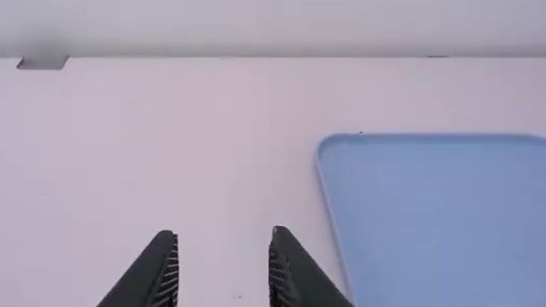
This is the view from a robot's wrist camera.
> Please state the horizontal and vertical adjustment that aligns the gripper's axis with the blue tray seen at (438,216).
right 0.196 m / down 0.177 m
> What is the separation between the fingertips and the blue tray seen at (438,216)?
0.338 m
